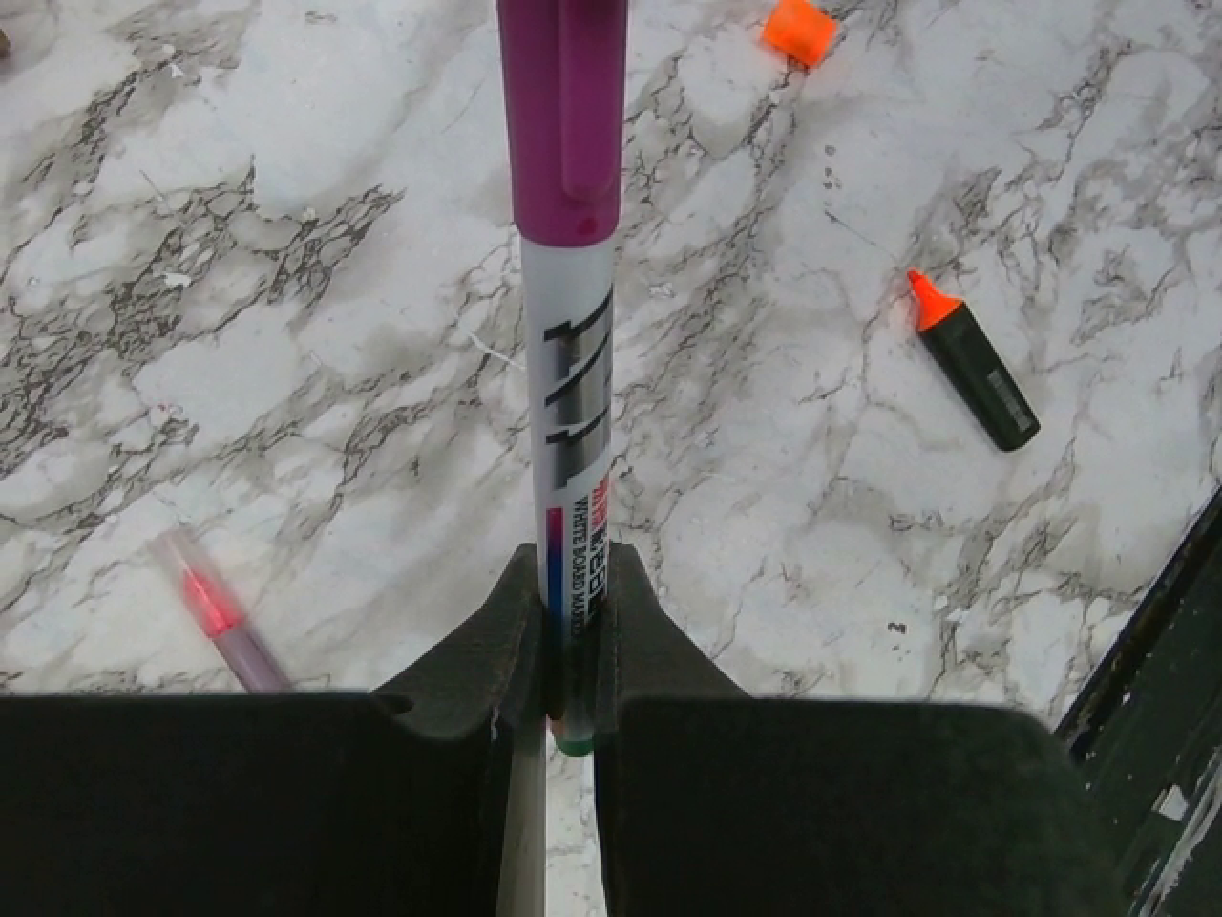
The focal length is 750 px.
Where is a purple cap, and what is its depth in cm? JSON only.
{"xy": [562, 46], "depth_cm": 6.7}
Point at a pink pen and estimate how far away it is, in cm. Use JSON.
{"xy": [188, 568], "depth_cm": 26.3}
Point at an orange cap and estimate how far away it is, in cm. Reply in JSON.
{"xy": [799, 29], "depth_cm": 35.6}
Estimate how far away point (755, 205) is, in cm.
35.0
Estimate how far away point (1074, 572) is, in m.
0.365
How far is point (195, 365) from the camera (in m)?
0.276
